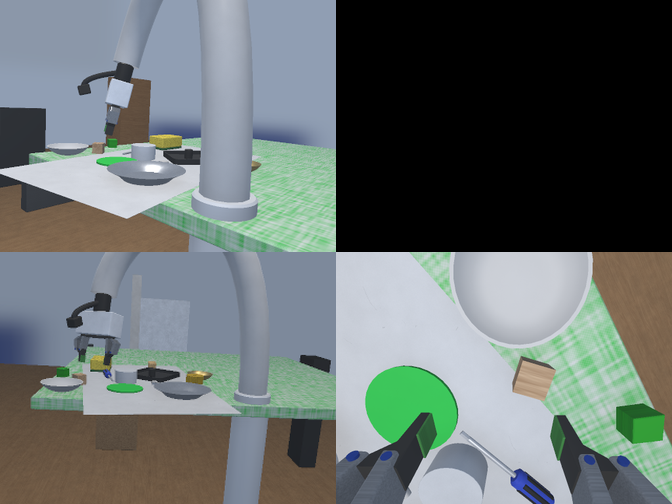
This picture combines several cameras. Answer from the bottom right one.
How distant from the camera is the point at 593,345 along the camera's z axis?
0.482ft

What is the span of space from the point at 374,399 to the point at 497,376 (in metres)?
0.126

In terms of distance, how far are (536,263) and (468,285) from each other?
56 mm

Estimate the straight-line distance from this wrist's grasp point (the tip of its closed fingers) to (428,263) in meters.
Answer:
0.139

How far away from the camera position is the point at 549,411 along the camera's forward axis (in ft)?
0.542

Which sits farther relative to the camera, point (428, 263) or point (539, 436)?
point (539, 436)

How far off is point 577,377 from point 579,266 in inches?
3.54

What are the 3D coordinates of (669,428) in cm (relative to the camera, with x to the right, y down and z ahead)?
(102.1, 31.3, 100.9)

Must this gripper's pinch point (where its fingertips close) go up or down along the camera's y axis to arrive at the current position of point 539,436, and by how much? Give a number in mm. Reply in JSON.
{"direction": "down", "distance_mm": 31}

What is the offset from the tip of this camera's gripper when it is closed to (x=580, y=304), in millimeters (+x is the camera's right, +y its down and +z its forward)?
(63, -85, 12)

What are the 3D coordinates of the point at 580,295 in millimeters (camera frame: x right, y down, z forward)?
(56, -60, 119)

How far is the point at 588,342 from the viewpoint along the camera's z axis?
147 mm

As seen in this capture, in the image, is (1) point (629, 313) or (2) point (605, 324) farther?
(1) point (629, 313)

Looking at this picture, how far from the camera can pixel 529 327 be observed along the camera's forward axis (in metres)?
0.138

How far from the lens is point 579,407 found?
6.41 inches

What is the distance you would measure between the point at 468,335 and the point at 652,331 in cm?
110.7

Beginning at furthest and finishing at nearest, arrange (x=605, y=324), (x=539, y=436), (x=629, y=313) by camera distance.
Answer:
(x=629, y=313) → (x=539, y=436) → (x=605, y=324)

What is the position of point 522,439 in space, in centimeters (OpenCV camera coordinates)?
(1.9, 6.6, 17.5)

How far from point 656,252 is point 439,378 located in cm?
116.3

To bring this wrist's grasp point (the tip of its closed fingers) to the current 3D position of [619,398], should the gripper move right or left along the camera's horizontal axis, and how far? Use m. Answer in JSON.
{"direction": "right", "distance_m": 0.119}

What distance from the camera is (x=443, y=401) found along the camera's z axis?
6.40 inches

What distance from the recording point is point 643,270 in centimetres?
79.7

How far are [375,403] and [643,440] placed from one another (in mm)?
254

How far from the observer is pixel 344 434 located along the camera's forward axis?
182 mm

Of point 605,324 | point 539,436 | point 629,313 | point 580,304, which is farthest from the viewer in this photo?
point 629,313

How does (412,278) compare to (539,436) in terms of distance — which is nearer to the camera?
(412,278)

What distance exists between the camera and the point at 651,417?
0.137 metres
